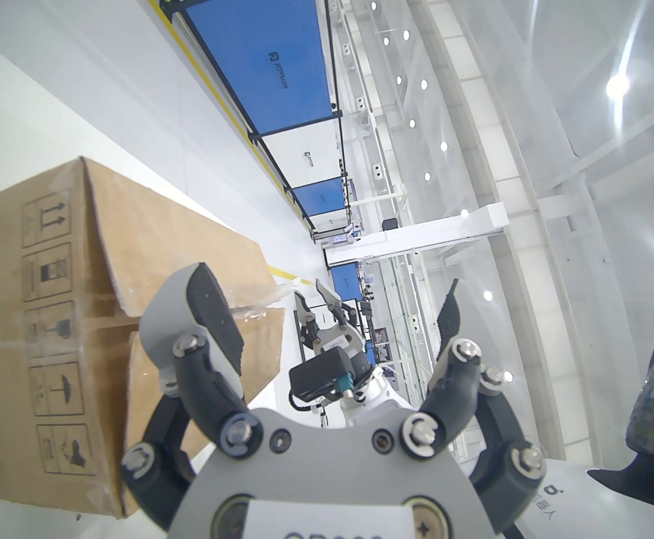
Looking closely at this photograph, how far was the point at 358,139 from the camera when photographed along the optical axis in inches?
249.30

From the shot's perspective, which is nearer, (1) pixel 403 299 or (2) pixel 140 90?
(2) pixel 140 90

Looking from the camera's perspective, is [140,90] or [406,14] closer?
[140,90]

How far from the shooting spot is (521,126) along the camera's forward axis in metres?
4.503

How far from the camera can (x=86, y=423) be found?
0.432 feet

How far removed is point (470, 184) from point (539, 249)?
2.139 metres

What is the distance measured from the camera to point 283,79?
7.354 ft

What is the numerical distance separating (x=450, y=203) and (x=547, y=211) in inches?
80.00

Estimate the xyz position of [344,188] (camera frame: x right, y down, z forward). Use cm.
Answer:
(20.7, -145.9, 437.4)

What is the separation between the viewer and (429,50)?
5.476 m

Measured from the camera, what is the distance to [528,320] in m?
5.111

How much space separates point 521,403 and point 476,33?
8072 millimetres

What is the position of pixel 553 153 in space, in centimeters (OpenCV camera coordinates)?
(394.0, -207.8, 408.8)

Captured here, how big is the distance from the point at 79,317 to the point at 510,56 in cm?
655.1

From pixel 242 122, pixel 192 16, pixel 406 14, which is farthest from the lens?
pixel 406 14

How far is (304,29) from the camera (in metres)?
1.854

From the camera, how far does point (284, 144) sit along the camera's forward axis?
10.120ft
